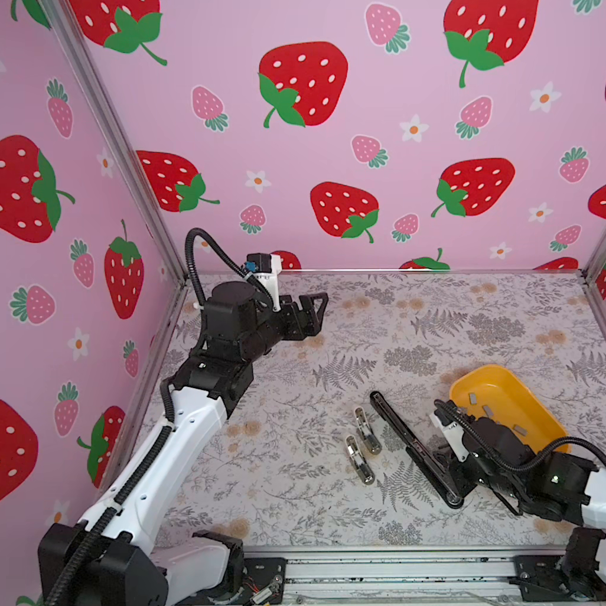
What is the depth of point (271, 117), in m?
0.936
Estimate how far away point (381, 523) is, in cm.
82.0
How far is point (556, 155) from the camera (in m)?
1.006
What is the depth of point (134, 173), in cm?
99.0
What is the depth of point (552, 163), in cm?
102.7
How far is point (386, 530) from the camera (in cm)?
81.2
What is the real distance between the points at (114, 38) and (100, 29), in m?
0.025
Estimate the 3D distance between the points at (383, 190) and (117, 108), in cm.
60.6
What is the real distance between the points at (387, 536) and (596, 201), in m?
0.947
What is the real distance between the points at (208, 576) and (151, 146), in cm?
88.4
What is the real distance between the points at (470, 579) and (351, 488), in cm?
26.6
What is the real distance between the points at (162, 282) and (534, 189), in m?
1.015
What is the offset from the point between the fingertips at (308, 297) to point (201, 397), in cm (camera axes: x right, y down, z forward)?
-9.8, 13.0, -24.9
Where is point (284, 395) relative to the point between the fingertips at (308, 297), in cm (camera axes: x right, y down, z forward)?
-8.2, 21.6, 22.2
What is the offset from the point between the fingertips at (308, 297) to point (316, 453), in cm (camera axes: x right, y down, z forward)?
0.0, 32.2, 13.1
